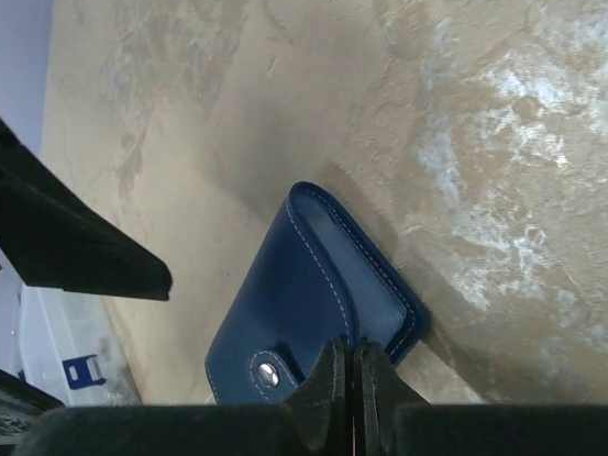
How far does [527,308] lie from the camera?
0.415 feet

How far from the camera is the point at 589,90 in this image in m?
0.111

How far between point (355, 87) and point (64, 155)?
449 mm

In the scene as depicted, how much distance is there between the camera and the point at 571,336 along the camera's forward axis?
117mm

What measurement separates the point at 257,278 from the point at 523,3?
0.445 ft

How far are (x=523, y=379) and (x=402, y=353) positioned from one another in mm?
40

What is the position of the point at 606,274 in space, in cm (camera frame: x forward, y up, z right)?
(10.9, -1.1, 7.5)

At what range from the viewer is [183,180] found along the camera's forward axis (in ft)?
0.990

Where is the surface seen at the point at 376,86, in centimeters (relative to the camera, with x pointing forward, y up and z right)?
(17.0, 5.1, 2.6)

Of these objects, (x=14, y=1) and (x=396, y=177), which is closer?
(x=396, y=177)

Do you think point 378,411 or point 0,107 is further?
point 0,107

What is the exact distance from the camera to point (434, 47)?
5.85 inches

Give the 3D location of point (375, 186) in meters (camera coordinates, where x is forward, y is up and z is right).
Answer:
(0.172, 0.015, 0.026)

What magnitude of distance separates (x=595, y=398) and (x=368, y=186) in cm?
10.0

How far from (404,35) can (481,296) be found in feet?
0.295

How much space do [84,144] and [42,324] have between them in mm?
166

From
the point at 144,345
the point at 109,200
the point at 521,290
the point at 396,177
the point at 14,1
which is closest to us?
the point at 521,290

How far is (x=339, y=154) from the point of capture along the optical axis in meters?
0.187

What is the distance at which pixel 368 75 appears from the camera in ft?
0.567

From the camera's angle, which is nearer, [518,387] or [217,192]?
[518,387]

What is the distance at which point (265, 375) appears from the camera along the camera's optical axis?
0.190m

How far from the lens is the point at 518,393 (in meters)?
0.129

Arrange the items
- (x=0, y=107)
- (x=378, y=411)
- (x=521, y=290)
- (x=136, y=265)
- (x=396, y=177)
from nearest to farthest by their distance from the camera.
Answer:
(x=378, y=411)
(x=521, y=290)
(x=396, y=177)
(x=136, y=265)
(x=0, y=107)
